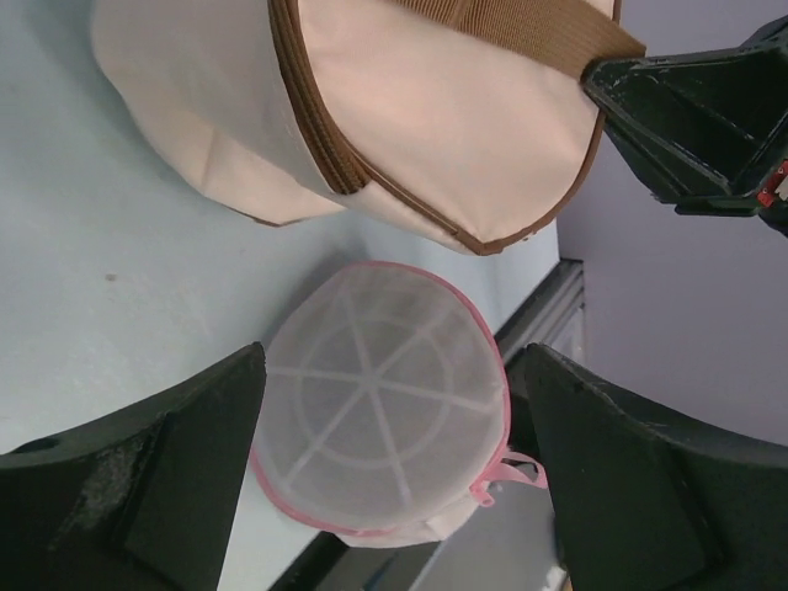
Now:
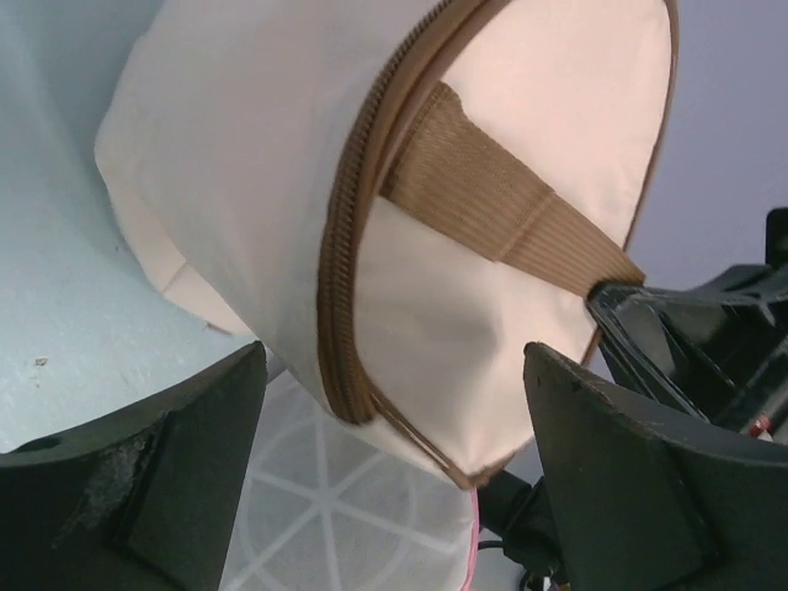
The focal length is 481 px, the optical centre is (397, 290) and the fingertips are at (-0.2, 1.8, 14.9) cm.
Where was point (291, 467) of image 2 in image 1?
[338, 358]
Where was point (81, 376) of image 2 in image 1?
[145, 291]
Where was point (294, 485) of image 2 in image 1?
[341, 374]
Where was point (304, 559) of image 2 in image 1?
[359, 431]
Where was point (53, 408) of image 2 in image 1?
[125, 320]
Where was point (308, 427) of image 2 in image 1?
[346, 327]
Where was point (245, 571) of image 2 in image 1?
[308, 451]
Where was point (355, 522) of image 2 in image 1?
[399, 395]
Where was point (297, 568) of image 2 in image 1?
[354, 439]
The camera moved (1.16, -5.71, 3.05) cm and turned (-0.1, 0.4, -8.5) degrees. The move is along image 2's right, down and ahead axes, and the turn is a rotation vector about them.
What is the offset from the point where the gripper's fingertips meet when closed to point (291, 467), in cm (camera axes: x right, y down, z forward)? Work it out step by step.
In image 1: (338, 358)
Lens distortion: small
Corrected for the turn = (338, 358) rotated by (0.1, -0.4, 8.5) degrees = (325, 347)
Disparity in y = 347 - 467 = -120 px
Pixels from centre = 347 - 290 = 57 px
Depth = (focal length * move down - pixels from centre * move ahead) / disparity = (481 * (-5.71) - 57 * 3.05) / (-120) = (-2746.51 - 173.85) / (-120) = -2920.36 / (-120) = 24.3 cm
Right of the camera ≈ -5.5 cm
Down from the camera ≈ 9.0 cm
Offset = (right, down, depth) - fingertips = (-5.5, 9.0, 24.3) - (-0.2, 1.8, 14.9) = (-5.3, 7.2, 9.4) cm
Between the fingers? no
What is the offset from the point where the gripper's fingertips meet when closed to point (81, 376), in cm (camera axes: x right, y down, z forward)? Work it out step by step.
In image 1: (145, 291)
Lens distortion: small
Corrected for the turn = (145, 291) rotated by (0.1, -0.4, 8.5) degrees = (143, 253)
Disparity in y = 253 - 376 = -123 px
Pixels from centre = 253 - 290 = -37 px
Depth = (focal length * move down - pixels from centre * move ahead) / disparity = (481 * (-5.71) - (-37) * 3.05) / (-123) = (-2746.51 - (-112.85)) / (-123) = -2633.66 / (-123) = 21.4 cm
Right of the camera ≈ -14.2 cm
Down from the camera ≈ 3.9 cm
Offset = (right, down, depth) - fingertips = (-14.2, 3.9, 21.4) - (-0.2, 1.8, 14.9) = (-14.0, 2.1, 6.5) cm
Between the fingers? no
